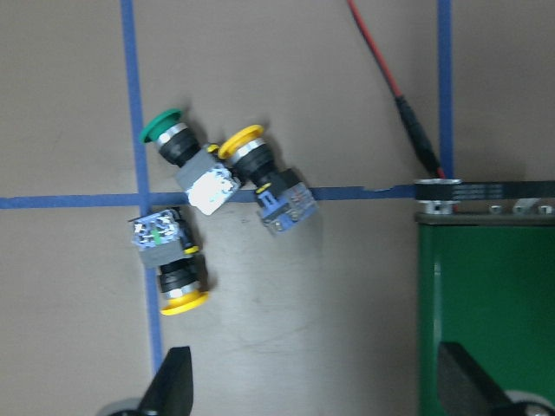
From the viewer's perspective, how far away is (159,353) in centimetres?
34.1

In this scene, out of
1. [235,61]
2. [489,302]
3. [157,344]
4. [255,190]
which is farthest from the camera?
[157,344]

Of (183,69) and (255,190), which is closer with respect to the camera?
(255,190)

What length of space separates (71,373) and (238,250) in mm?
186

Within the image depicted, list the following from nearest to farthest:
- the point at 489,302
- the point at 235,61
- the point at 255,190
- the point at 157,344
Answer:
1. the point at 489,302
2. the point at 255,190
3. the point at 235,61
4. the point at 157,344

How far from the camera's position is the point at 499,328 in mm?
240

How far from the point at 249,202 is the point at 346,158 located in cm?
8.4

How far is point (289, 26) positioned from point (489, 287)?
229mm

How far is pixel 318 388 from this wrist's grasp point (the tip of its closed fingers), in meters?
0.194

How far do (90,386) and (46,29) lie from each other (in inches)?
11.82

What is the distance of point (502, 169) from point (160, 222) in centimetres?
25.9

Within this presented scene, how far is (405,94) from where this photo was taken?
302 mm

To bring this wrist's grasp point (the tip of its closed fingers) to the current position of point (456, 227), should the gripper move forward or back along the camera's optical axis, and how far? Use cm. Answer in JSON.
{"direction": "forward", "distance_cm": 7.7}

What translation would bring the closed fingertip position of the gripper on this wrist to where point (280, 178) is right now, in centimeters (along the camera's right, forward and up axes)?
(-1.2, 12.3, 7.9)

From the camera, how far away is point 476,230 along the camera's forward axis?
0.775 feet

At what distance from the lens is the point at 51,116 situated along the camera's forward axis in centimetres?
32.8

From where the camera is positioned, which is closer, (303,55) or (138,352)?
(303,55)

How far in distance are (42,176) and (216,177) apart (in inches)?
6.12

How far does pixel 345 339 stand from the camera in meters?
0.324

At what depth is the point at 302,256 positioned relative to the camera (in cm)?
32.2

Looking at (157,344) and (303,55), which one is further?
(157,344)

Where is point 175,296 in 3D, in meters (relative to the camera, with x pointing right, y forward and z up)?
(-0.078, 0.301, -0.065)

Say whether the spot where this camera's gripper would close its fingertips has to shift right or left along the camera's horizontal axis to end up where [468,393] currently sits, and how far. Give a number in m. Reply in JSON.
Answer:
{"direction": "right", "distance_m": 0.044}

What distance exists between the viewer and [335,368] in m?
0.328

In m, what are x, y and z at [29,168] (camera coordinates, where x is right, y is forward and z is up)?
(-0.208, 0.334, 0.034)

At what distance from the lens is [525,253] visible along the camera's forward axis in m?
0.235

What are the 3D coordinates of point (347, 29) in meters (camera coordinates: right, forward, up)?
(0.050, 0.301, 0.135)
